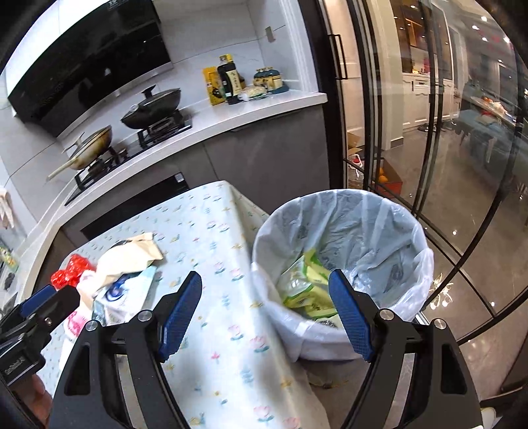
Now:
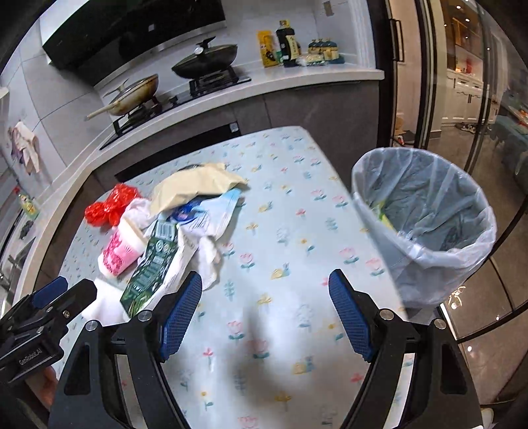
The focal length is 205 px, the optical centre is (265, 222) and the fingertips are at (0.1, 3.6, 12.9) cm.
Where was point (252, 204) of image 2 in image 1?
[166, 279]
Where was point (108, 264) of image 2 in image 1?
[71, 328]
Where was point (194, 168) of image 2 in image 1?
[123, 245]
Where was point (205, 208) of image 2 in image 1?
[127, 287]
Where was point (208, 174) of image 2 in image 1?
[131, 252]
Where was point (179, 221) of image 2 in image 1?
[112, 297]
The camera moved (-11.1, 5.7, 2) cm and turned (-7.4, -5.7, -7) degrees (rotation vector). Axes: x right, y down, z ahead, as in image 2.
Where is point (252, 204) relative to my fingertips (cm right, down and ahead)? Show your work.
In image 1: (166, 279)
Lens distortion: too large to triangulate
Estimated depth: about 27.9 cm
Right of the camera = (x - centre x) * depth / focal length = (252 - 265) * 27.9 / 205 = -1.8 cm
Down from the camera = (y - centre y) * depth / focal length = (204 - 222) * 27.9 / 205 = -2.4 cm
From the fingertips = (right, down, depth) - fingertips = (-1.8, -2.4, 27.9) - (0.1, 3.6, 12.9) = (-1.9, -6.0, 15.0) cm
Between the fingers? no
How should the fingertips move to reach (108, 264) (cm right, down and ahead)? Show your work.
In image 1: (71, 328)
Lens distortion: too large to triangulate
Estimated depth: about 22.6 cm
Right of the camera: about -22.5 cm
Down from the camera: about 6.0 cm
From the fingertips = (right, down, depth) - fingertips = (-22.5, 6.0, 22.6) - (0.1, 3.6, 12.9) = (-22.6, 2.4, 9.7) cm
Between the fingers? no
